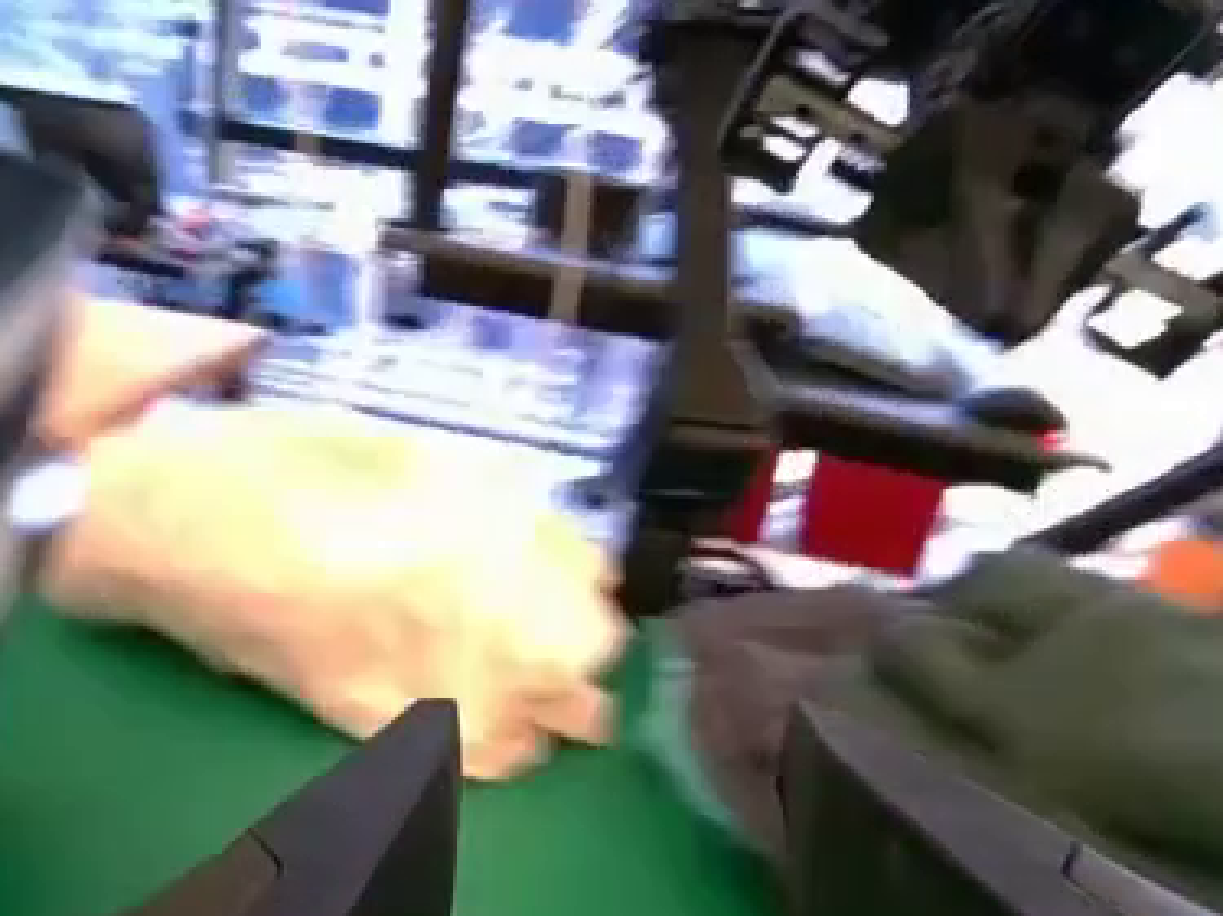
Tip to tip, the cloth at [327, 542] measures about 30 cm.
